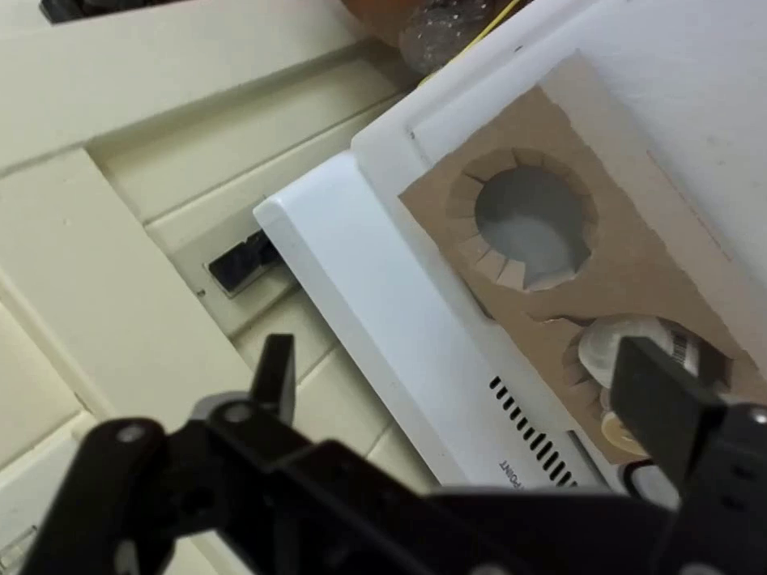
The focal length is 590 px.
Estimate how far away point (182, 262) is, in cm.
43.4
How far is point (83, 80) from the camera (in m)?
0.423
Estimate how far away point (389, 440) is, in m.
0.513
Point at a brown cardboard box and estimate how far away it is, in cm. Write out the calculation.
Pixel: (661, 270)
Edges: (530, 359), (705, 221)
Span in the image = √((705 - 530)² + (359 - 221)²) = 223 px
Real span ≈ 12.0 cm
Depth = focal length × real span / span in the image = 590 × 12.0 / 223 = 31.7 cm
